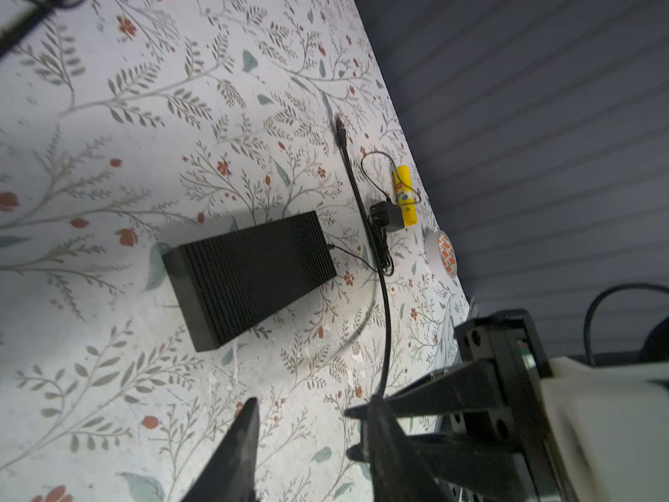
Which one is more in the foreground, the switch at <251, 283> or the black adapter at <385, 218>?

switch

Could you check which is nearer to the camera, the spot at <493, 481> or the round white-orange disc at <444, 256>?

spot at <493, 481>

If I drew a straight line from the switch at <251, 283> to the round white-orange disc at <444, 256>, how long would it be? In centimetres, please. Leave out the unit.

43.0

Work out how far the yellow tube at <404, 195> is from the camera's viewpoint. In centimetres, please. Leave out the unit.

48.9

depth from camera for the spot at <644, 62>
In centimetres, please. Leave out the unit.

45.4

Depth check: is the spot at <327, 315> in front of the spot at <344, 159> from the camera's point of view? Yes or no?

yes

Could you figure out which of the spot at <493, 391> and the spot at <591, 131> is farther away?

spot at <591, 131>

